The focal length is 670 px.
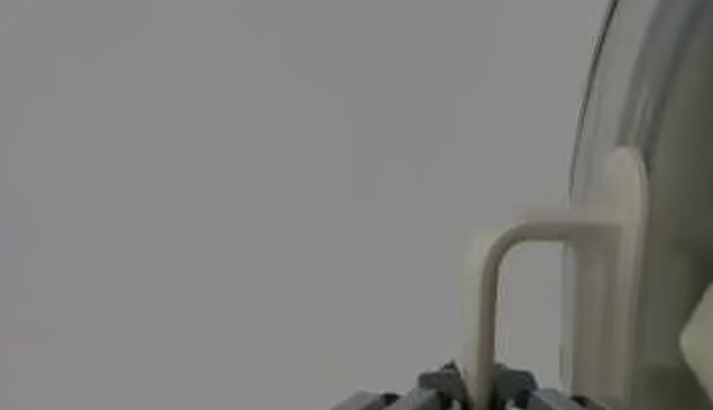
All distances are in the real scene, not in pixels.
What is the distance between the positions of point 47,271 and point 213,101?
180 mm

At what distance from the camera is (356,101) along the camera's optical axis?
0.517 m

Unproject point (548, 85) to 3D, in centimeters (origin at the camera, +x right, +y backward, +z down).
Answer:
(15.2, -51.2, -9.4)

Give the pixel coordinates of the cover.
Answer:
[687,81]

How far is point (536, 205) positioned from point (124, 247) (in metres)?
0.322

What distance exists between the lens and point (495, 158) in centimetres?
52.1

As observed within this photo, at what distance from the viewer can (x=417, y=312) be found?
1.762 feet

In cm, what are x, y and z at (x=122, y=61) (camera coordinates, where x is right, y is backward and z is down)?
(-17.0, -51.7, -10.5)

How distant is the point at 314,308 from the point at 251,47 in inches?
8.10

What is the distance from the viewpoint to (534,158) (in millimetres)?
520

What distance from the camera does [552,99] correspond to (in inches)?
20.20

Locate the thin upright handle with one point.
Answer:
(481, 308)

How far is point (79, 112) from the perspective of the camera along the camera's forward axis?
0.521m

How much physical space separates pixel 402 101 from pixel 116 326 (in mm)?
282

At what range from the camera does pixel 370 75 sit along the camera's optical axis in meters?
0.514

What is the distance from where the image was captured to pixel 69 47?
0.516 metres
